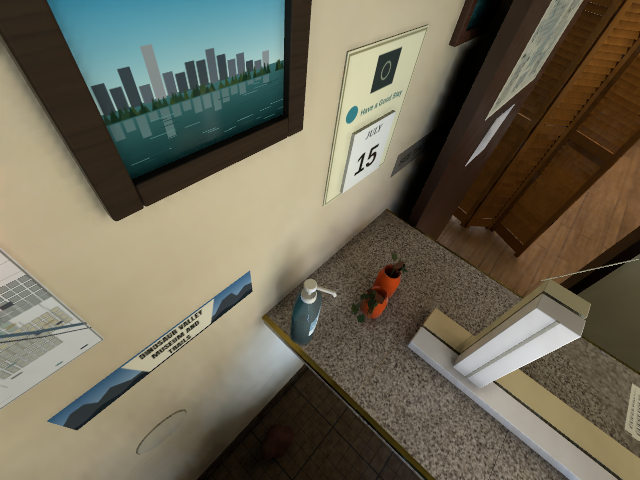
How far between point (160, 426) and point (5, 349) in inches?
20.49

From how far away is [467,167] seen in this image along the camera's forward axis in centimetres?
120.3

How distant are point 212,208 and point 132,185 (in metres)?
0.136

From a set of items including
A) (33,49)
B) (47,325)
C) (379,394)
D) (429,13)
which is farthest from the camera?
(379,394)

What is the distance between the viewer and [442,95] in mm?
883

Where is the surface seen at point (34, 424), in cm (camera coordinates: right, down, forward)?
(-38.8, 25.1, 41.7)

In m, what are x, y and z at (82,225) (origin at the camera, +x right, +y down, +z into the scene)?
(-0.238, -0.015, 0.307)

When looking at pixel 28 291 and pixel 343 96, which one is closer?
pixel 28 291

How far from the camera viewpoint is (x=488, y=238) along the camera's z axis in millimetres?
2608

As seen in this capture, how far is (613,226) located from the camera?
288.4cm

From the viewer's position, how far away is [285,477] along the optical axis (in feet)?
4.774

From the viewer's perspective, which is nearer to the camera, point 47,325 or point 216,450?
point 47,325

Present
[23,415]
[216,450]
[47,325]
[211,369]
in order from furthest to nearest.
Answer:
[216,450] → [211,369] → [23,415] → [47,325]

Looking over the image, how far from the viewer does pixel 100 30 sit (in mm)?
226

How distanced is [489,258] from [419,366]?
2035 millimetres

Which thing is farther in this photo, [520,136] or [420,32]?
[520,136]

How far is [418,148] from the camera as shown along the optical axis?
3.285ft

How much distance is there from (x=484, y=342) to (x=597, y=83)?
1.965m

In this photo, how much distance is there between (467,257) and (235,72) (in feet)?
8.169

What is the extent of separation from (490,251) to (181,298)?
258.8 cm

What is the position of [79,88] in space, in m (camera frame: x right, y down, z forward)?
(-0.178, -0.112, 0.227)

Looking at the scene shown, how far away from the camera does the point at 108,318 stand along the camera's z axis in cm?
40.6

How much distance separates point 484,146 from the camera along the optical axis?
1.211m
